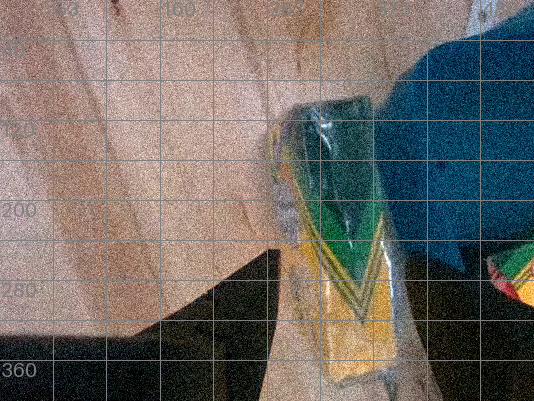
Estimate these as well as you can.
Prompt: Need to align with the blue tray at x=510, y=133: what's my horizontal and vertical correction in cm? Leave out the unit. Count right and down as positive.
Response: [11.0, -1.9]

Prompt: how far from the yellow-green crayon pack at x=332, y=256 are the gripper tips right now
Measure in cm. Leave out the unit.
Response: 1.5

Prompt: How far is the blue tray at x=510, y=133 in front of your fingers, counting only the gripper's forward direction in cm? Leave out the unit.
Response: 12.0

